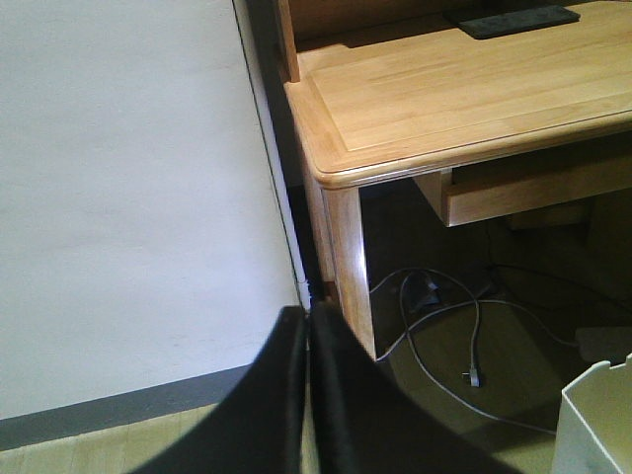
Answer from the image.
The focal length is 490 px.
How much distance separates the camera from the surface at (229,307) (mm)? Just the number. 1024
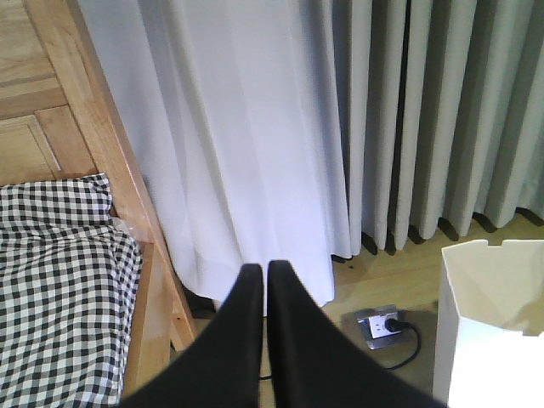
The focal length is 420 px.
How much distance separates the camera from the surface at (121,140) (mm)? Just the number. 841
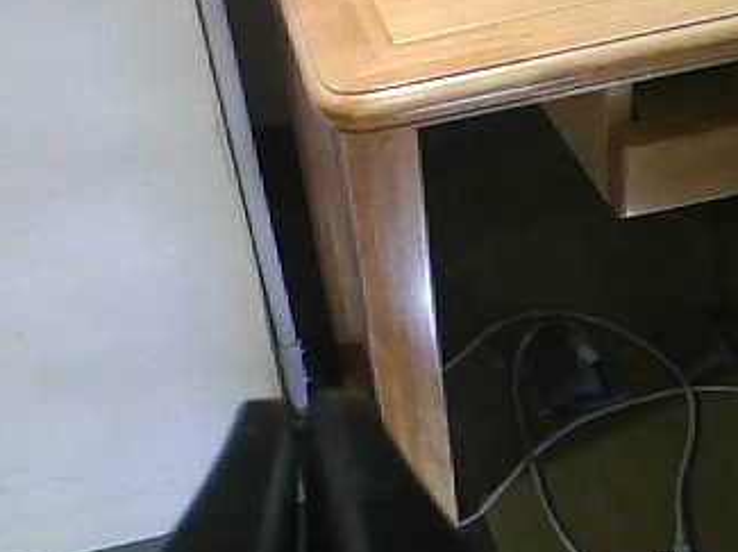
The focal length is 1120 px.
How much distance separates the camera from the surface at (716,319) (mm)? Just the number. 1465
